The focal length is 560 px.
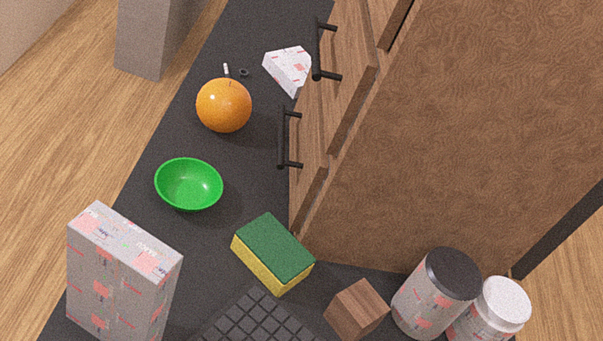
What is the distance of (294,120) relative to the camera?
856mm

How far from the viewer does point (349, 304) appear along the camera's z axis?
0.656 m

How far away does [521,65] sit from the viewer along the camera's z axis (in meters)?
0.522

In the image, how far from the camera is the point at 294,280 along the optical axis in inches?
27.08

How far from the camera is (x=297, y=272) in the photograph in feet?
2.230

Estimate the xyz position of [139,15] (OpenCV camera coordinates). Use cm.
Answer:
(-60.1, -57.5, 208.5)

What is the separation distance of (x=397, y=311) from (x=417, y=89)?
304 mm

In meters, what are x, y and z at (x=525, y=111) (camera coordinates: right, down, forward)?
(0.224, -0.059, 0.564)

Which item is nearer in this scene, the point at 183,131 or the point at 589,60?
the point at 589,60

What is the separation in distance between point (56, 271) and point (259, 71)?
1.014m

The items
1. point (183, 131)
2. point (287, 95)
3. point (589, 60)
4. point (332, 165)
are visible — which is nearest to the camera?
point (589, 60)

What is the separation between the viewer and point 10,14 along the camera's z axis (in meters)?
1.981

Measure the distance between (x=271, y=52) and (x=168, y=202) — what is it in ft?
1.280

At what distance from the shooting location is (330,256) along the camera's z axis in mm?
743

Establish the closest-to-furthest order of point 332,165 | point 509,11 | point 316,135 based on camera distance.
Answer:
point 509,11 < point 332,165 < point 316,135

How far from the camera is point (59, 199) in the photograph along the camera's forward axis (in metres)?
1.789

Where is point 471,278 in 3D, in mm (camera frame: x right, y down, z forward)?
(198, 126, 656)

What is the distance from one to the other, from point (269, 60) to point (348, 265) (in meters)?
0.405

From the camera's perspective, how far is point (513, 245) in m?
0.729

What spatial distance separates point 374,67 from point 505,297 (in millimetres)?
324

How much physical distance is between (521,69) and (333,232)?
29.8 cm

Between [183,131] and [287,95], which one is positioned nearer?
[183,131]

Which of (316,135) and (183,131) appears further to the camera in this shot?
(183,131)
